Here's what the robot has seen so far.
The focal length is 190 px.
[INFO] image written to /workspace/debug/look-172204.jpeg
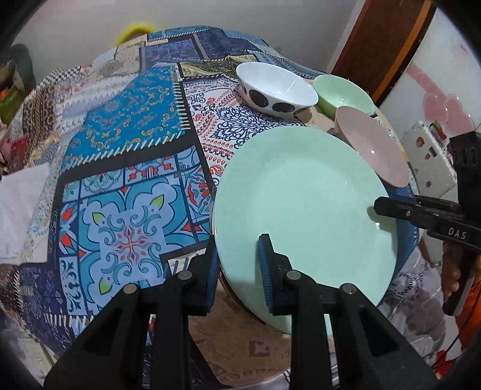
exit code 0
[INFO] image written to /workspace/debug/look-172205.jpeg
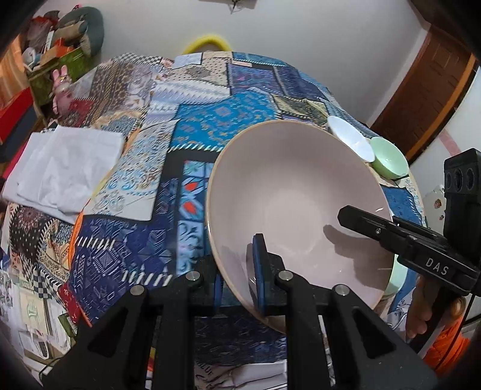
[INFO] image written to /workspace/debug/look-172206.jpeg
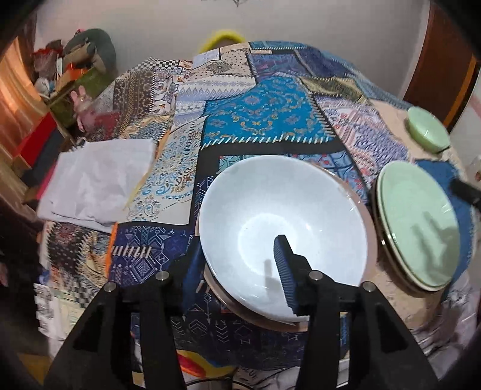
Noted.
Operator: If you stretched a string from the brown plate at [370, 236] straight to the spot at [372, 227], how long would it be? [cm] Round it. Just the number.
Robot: 1
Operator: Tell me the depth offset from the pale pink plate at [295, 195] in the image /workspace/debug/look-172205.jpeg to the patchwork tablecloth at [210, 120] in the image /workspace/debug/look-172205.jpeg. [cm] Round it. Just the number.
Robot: 18
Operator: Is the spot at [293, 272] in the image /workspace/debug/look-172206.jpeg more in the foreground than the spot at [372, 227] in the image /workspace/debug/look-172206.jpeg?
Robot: Yes
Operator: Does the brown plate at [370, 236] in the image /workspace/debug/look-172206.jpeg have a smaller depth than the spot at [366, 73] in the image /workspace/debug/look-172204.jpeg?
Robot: Yes
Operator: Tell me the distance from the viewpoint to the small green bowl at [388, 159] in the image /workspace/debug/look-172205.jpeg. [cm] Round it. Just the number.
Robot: 42
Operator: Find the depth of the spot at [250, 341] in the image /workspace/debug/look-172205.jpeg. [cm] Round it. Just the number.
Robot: 15
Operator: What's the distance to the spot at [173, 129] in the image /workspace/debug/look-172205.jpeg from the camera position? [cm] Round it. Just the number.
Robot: 33
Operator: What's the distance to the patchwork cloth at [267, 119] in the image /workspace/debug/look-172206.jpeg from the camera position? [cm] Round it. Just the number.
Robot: 30
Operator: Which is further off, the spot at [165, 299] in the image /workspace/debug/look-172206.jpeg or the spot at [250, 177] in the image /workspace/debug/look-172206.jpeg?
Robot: spot at [250, 177] in the image /workspace/debug/look-172206.jpeg
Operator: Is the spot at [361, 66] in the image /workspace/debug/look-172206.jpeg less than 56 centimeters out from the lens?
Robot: No
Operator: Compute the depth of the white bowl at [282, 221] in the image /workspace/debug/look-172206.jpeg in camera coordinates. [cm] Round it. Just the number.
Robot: 17
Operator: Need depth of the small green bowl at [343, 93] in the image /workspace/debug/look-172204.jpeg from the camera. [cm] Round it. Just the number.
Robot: 34
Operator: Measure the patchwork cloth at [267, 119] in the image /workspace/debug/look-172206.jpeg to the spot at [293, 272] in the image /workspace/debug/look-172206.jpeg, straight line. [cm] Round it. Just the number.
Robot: 28
